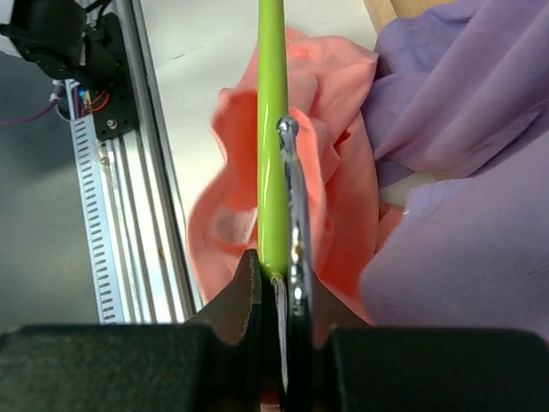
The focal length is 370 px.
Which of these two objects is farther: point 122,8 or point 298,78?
point 122,8

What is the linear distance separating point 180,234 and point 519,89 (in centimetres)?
41.4

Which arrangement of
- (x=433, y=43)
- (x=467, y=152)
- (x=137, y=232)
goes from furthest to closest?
(x=137, y=232), (x=433, y=43), (x=467, y=152)

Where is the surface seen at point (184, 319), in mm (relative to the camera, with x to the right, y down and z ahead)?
(-114, 144, 463)

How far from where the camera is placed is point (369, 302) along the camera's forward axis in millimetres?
135

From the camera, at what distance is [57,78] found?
1.603 ft

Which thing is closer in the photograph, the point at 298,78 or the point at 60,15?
the point at 298,78

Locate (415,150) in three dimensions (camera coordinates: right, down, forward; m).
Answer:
(0.116, -0.045, 0.298)

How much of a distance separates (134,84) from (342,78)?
32.9 cm

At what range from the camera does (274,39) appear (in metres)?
0.146

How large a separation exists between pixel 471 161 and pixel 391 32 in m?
0.210

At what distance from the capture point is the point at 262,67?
0.469 ft

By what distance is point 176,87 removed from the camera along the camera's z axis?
521 millimetres

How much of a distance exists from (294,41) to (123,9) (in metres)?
0.303

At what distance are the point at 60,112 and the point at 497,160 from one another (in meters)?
0.611

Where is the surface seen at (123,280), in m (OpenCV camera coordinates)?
(-0.206, 0.102, 0.500)

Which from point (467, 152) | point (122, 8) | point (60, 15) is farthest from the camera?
point (122, 8)

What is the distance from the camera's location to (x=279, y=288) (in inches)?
4.20

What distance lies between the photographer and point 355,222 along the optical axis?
356 millimetres

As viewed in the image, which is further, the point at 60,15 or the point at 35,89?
the point at 35,89

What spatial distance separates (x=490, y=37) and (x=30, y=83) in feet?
2.276

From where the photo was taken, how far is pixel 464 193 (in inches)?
5.43

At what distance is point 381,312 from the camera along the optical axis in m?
0.128
